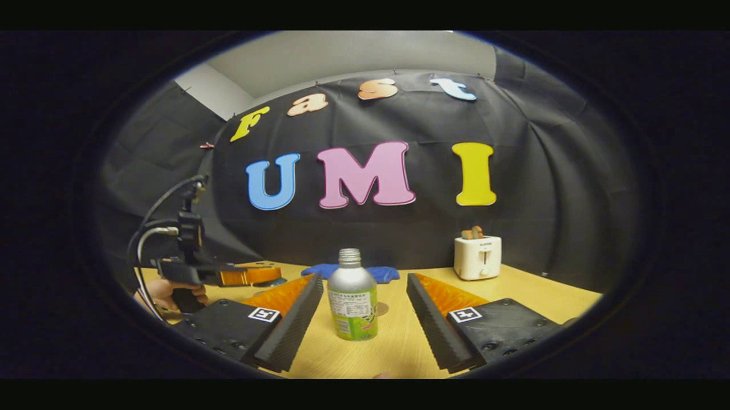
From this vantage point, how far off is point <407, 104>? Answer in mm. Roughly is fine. 592 mm
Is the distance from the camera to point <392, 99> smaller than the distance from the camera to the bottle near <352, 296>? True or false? false
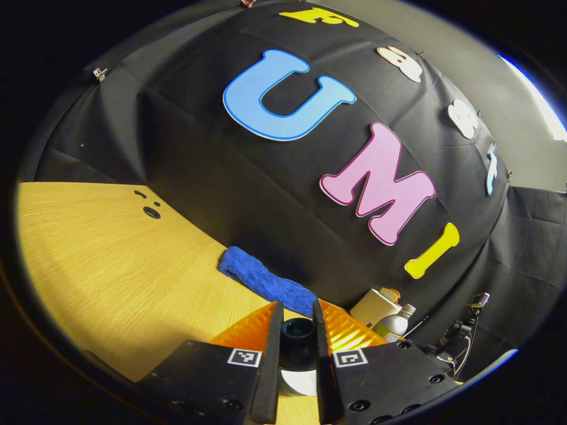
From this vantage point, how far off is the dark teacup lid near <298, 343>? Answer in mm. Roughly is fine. 91 mm
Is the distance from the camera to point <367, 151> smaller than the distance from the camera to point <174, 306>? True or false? false
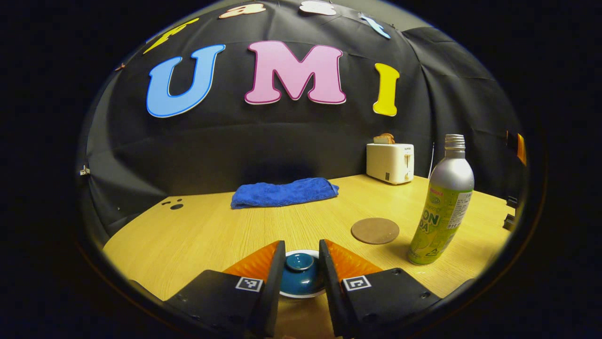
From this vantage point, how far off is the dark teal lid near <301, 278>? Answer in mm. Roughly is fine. 102 mm
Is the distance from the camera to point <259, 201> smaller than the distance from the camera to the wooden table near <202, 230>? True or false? false
